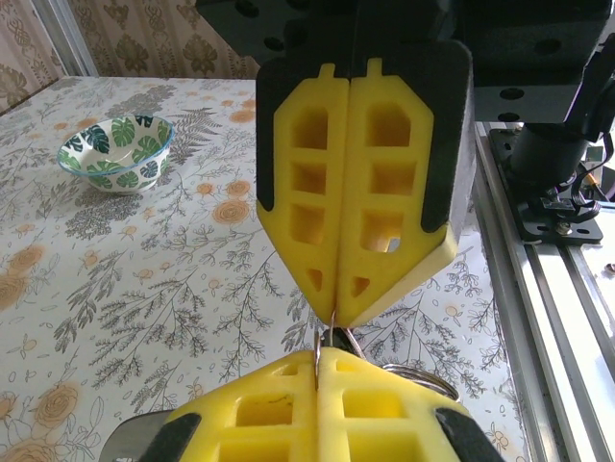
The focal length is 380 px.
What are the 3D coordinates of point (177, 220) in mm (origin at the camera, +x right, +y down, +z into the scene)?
(-141, -11, 393)

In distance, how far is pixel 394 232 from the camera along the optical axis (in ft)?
0.305

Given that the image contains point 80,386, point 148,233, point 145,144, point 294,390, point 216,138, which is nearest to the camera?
point 294,390

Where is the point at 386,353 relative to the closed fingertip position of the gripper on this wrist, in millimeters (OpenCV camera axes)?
(54, 56, 183)

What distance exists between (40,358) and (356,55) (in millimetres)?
327

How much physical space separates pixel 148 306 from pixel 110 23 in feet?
2.048

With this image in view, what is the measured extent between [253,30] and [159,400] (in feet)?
0.814

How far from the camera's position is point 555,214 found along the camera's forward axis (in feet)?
1.191

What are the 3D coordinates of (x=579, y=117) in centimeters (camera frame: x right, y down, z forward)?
(23.1, -9.7, 31.7)

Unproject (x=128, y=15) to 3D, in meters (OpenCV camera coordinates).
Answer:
(-0.329, -0.388, 0.667)

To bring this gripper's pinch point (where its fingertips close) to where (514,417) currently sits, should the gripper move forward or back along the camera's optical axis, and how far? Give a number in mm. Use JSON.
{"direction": "forward", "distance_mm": 147}

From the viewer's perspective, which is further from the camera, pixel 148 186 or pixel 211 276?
pixel 148 186

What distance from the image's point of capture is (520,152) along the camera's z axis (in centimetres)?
38.6

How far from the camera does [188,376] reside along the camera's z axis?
270mm

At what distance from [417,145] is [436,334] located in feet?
0.785

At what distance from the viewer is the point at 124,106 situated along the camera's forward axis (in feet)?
1.970

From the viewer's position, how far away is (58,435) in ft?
0.802

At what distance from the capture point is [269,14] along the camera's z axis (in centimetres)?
9.9

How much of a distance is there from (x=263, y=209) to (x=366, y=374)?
0.161 feet

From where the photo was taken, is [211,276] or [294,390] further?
[211,276]

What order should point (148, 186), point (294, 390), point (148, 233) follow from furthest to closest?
point (148, 186), point (148, 233), point (294, 390)

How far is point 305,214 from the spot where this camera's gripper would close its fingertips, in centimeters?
4.0

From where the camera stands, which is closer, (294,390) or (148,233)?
(294,390)

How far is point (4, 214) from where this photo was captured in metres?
0.413

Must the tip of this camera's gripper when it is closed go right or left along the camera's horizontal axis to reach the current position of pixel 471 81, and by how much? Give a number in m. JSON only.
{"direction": "right", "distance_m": 0.032}

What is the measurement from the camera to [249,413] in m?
0.073

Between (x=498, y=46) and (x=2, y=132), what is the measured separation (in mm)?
692
